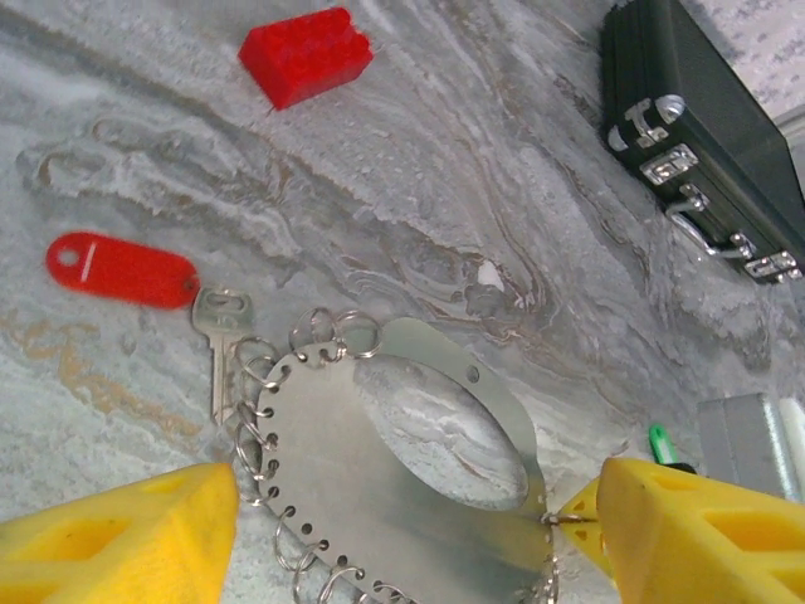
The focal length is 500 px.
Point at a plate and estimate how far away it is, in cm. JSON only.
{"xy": [377, 503], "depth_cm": 21.0}
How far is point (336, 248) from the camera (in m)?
0.236
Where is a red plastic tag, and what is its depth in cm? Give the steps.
Pixel: (122, 268)
Endpoints: (116, 299), (130, 241)
Span in pixels = sqrt((130 - 116)^2 + (299 - 241)^2) = 60 px
Real span: about 2.2 cm
Depth = focal length * real span / span in pixels = 500 * 2.2 / 60 = 18.3 cm
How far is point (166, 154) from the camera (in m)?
0.199
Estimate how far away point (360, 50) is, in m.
0.256
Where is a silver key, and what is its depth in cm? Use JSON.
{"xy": [220, 334], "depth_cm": 19.2}
